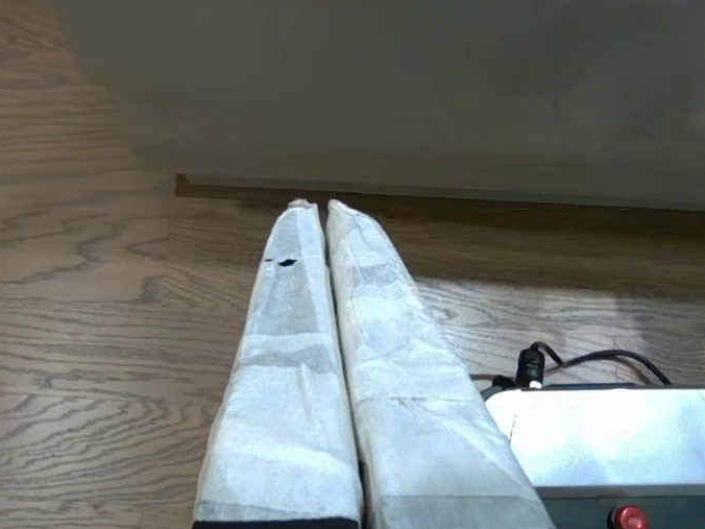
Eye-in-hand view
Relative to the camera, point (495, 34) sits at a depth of 60 cm.
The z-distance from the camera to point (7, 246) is 91 cm.
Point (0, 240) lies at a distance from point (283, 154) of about 44 cm.
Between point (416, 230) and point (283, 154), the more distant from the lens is point (416, 230).
